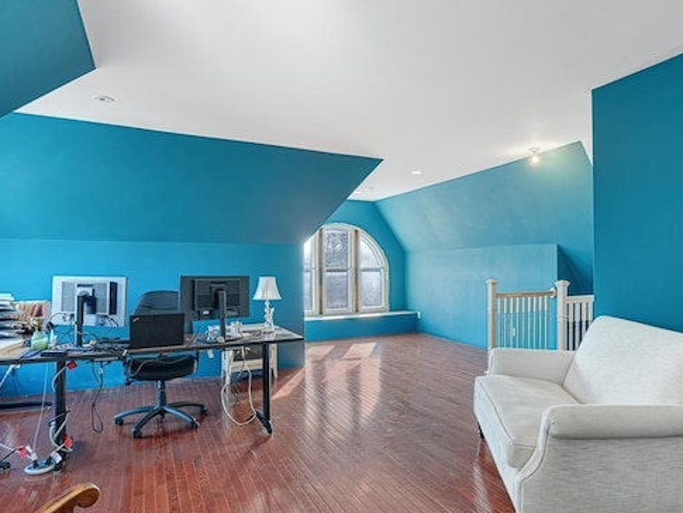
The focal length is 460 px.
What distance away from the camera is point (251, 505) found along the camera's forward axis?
2545 millimetres

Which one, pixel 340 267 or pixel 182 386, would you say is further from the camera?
pixel 340 267

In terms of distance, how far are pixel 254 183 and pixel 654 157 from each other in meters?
3.83

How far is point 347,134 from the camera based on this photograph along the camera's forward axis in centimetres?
459

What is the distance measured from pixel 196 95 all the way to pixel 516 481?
3392mm

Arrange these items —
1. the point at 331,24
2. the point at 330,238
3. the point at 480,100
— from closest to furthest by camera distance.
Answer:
the point at 331,24 < the point at 480,100 < the point at 330,238

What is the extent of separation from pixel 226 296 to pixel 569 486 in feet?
9.05

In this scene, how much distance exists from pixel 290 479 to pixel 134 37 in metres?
2.83

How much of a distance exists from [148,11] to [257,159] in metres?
2.50

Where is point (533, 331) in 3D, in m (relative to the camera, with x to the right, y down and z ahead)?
(2.63, 1.03, 6.08)

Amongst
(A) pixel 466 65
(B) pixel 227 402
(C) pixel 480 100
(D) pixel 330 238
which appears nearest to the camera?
(A) pixel 466 65

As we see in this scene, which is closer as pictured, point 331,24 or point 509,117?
point 331,24

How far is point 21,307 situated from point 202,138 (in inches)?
84.8

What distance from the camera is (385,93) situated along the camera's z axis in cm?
356

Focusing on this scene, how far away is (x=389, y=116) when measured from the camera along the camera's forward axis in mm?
4056

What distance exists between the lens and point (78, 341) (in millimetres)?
3400

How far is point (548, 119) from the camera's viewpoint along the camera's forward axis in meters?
4.04

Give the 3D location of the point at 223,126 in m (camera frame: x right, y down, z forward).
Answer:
(-1.09, -1.22, 4.37)

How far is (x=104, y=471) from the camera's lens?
3022mm

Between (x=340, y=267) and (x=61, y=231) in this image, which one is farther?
(x=340, y=267)

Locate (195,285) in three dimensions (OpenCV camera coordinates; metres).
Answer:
(-1.16, 0.23, 3.74)

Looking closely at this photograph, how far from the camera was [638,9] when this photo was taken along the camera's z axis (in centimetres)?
234

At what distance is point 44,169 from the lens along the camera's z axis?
4.43 m
